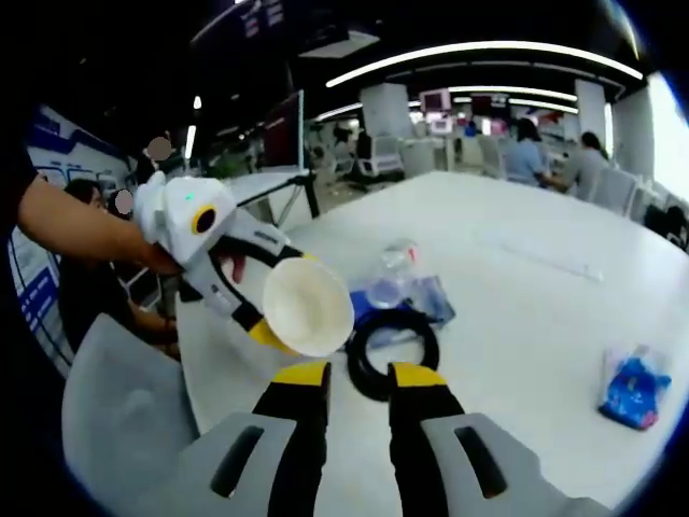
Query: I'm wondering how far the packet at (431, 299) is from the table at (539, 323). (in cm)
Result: About 16.3 cm
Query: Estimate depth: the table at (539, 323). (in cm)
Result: About 22.2 cm
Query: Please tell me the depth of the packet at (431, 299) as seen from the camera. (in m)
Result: About 0.284 m
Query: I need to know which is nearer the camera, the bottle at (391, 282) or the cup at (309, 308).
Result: The cup
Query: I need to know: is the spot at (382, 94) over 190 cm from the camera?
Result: Yes
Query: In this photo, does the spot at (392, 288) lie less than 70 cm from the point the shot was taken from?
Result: Yes
